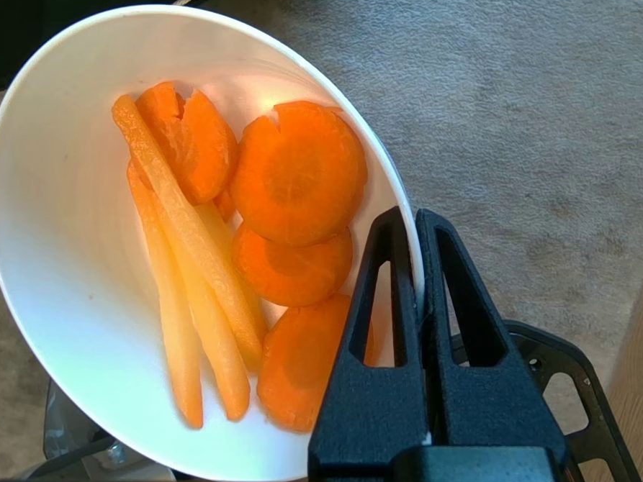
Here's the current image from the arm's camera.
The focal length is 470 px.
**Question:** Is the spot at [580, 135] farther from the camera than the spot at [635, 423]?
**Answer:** no

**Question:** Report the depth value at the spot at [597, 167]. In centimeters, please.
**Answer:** about 65.9 cm

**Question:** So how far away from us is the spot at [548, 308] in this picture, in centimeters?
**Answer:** about 72.4 cm

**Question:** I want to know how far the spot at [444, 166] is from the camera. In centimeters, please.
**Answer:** about 69.9 cm

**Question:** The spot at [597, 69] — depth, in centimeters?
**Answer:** about 62.9 cm

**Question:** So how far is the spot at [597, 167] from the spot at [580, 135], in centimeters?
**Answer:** about 5.7 cm

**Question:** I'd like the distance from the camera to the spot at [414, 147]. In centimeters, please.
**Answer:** about 70.0 cm

